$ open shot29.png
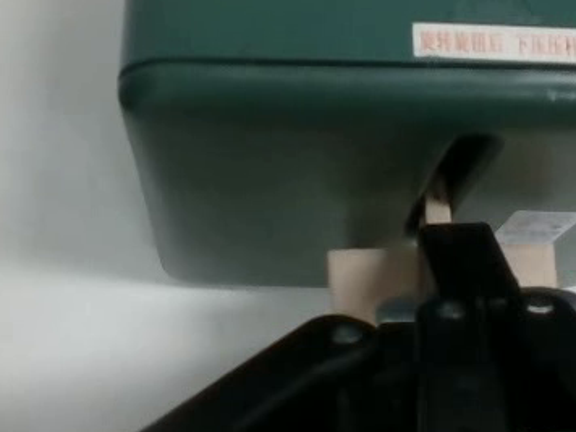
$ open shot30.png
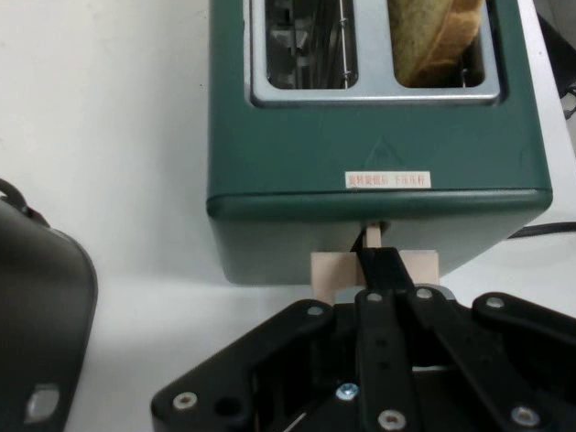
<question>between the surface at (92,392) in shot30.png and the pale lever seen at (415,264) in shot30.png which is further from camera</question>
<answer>The surface at (92,392) in shot30.png.</answer>
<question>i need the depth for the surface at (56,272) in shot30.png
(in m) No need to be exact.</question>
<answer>0.28 meters.</answer>
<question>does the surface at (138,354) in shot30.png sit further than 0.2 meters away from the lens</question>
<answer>Yes.</answer>
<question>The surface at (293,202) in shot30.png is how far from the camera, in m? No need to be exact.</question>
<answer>0.19 meters.</answer>
